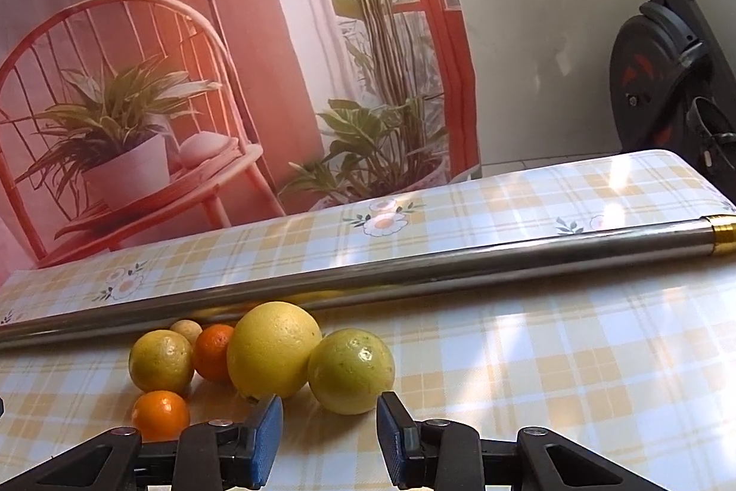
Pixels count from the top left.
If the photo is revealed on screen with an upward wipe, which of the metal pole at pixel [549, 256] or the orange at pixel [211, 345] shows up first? The orange.
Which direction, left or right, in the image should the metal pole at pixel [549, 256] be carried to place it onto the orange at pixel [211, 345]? Left.
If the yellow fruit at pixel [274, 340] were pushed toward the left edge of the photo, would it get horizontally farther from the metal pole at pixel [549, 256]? Yes.
